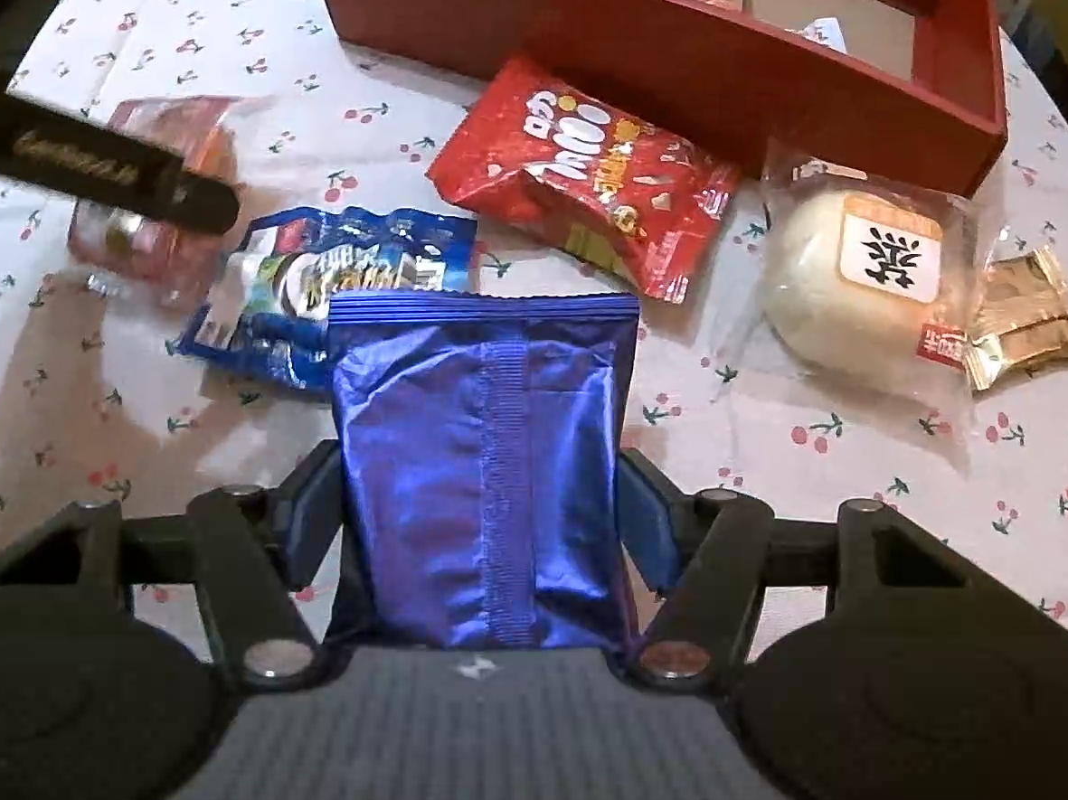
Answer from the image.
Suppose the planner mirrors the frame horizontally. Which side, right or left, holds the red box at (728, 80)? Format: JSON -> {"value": "left"}
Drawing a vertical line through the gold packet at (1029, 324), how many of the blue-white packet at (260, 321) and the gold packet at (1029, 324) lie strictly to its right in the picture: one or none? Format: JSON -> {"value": "none"}
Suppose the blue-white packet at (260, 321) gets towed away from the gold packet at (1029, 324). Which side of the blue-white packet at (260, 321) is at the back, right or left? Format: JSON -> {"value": "right"}
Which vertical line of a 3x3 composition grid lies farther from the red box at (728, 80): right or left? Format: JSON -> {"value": "left"}
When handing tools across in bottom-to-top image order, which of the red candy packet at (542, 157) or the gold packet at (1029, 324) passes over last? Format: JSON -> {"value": "the red candy packet"}
